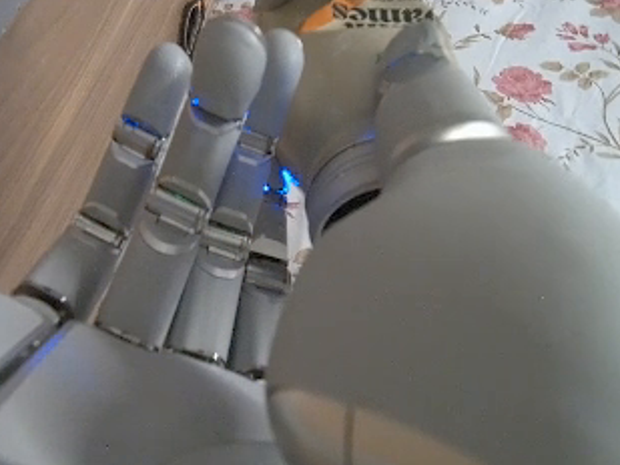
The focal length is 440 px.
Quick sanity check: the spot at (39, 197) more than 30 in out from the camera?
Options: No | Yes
No
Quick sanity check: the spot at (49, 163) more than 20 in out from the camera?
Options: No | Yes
No
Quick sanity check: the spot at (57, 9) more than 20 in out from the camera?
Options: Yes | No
No
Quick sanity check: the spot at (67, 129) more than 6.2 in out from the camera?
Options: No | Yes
Yes
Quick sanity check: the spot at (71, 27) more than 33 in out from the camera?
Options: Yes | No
No
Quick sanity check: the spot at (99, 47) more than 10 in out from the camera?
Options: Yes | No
Yes
